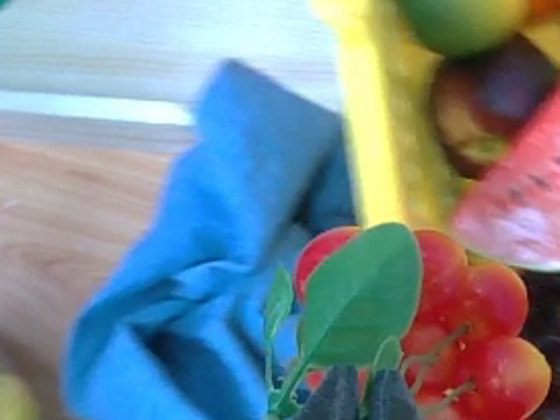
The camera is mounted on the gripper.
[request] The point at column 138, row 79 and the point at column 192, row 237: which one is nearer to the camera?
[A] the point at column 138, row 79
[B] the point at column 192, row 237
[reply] B
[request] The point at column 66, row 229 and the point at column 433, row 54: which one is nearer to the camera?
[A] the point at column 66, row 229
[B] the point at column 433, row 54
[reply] B
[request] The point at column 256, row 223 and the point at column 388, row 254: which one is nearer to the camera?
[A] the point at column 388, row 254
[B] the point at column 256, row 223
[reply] A
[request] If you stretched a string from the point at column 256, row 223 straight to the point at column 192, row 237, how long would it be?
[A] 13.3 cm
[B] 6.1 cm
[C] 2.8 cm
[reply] B
